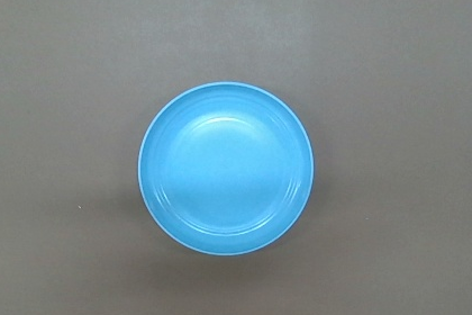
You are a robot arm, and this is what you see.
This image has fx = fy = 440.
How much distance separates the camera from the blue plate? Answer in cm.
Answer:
50.6
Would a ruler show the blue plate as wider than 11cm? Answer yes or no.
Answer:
yes
